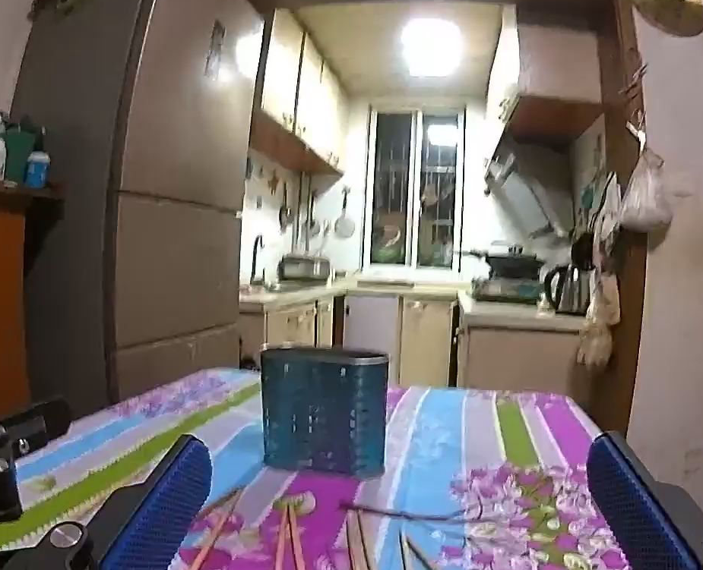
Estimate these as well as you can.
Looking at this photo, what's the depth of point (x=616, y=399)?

Approximately 4.6 ft.

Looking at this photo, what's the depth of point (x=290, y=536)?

Approximately 1.2 ft.

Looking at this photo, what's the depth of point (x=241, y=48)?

Approximately 4.2 ft.

